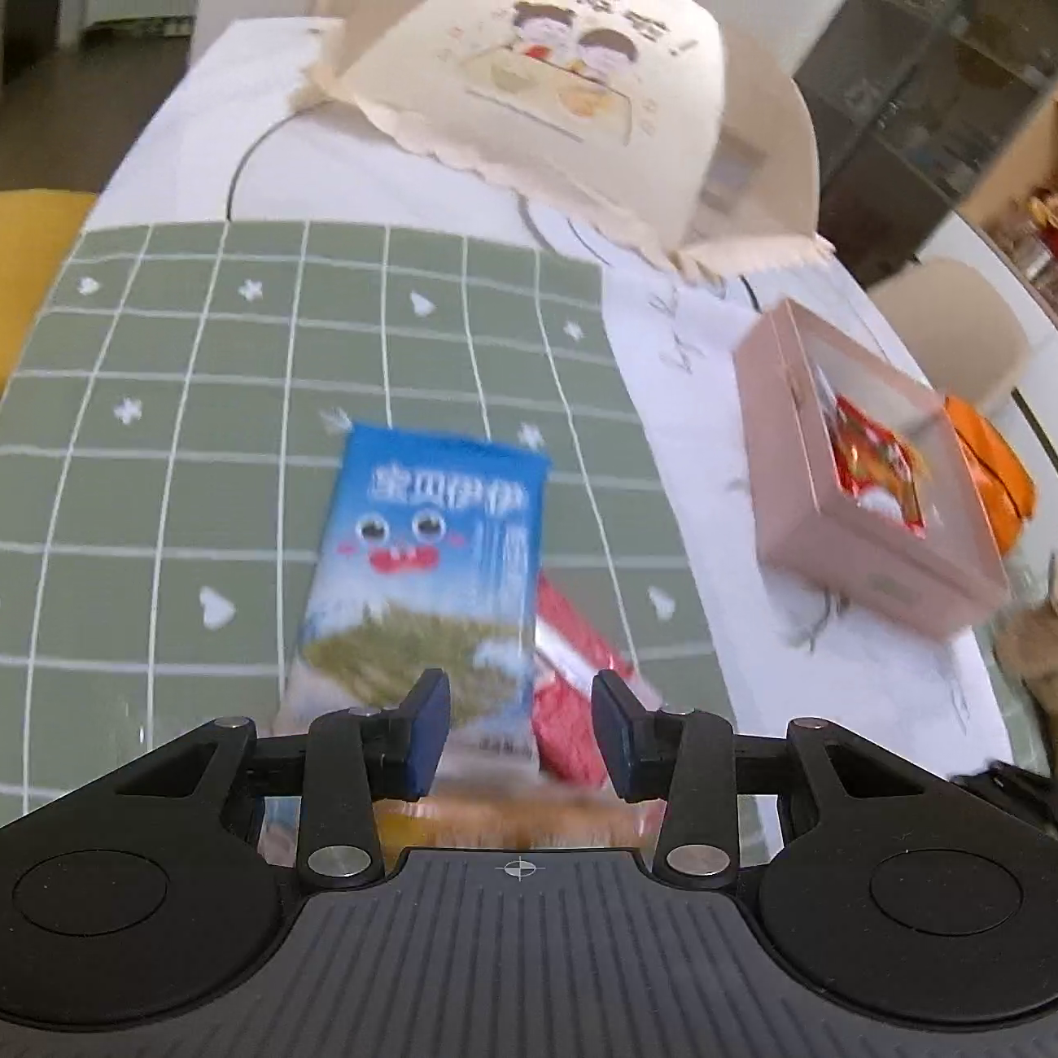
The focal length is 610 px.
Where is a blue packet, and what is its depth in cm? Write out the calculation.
Position in the image: (427, 563)
Opposite edges: (312, 584), (534, 618)
Span in the image = sqrt((534 - 312)^2 + (618 - 584)^2) = 225 px
True span ≈ 8.0 cm
Depth = focal length * true span / span in the image = 610 * 8.0 / 225 = 21.7 cm
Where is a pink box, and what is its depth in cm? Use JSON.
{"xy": [943, 582], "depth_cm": 29.6}
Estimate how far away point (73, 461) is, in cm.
19.9
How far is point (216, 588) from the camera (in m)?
0.201
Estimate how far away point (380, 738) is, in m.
0.094
